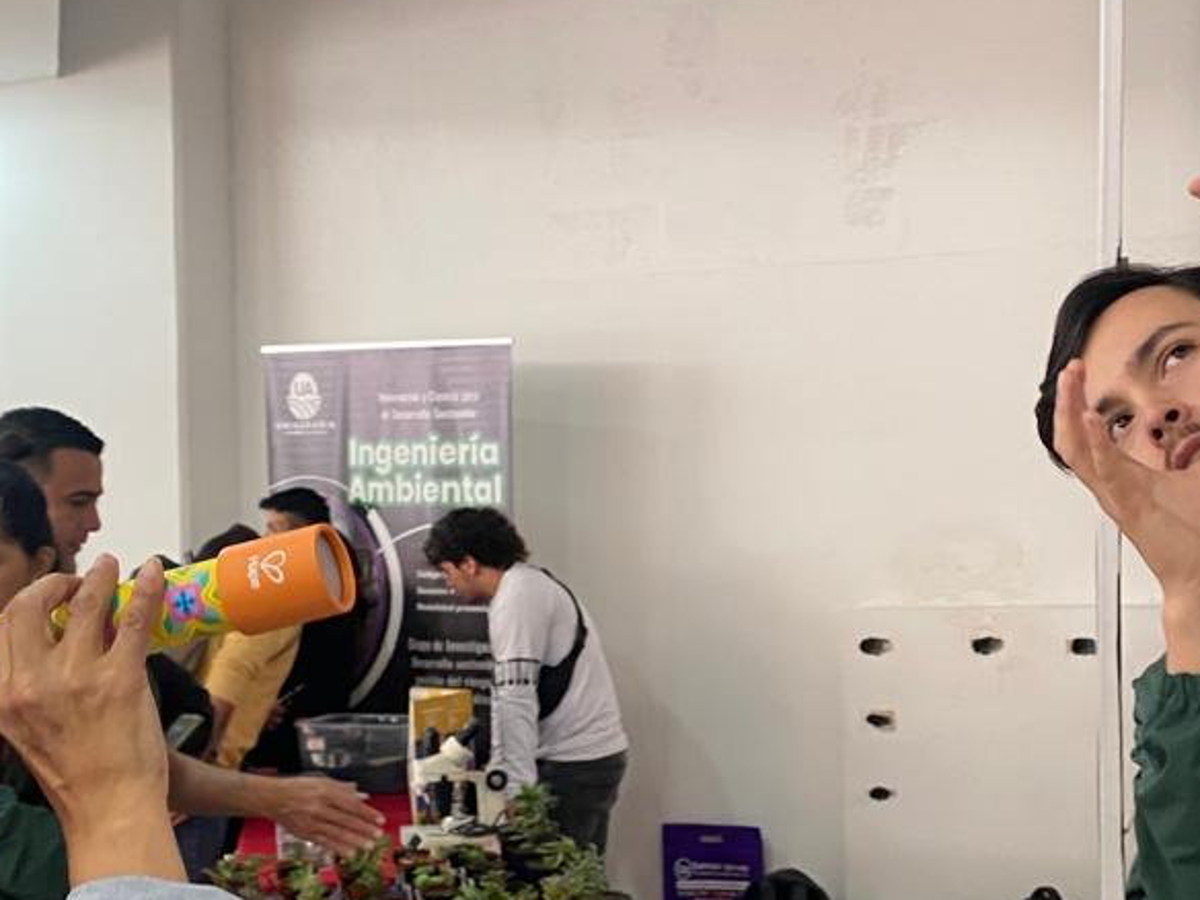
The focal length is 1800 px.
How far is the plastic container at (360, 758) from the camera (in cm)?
575.8
